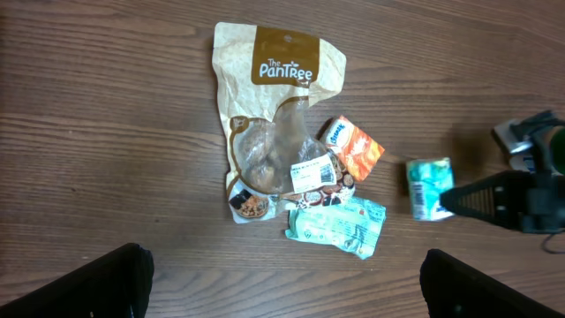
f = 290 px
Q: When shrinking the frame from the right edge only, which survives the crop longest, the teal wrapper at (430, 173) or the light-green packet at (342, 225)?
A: the light-green packet
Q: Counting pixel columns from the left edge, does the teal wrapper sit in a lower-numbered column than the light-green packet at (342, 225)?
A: no
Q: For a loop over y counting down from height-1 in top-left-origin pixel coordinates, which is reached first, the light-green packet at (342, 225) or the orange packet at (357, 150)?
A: the light-green packet
